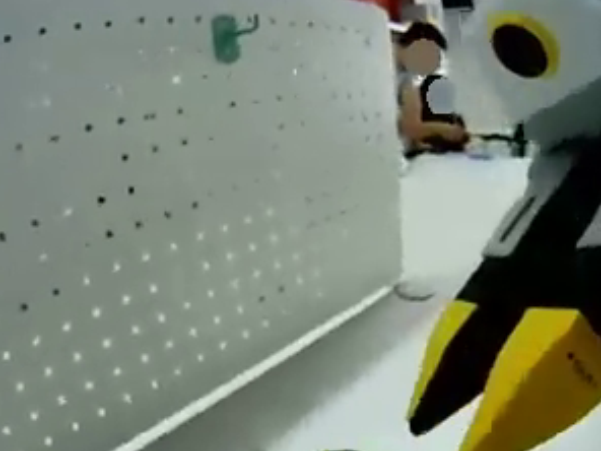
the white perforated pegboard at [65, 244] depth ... 0.271 m.
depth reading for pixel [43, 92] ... 0.246 m.
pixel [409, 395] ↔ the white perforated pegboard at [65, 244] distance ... 0.305 m.
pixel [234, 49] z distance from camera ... 0.352 m.
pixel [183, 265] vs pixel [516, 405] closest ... Pixel [516, 405].
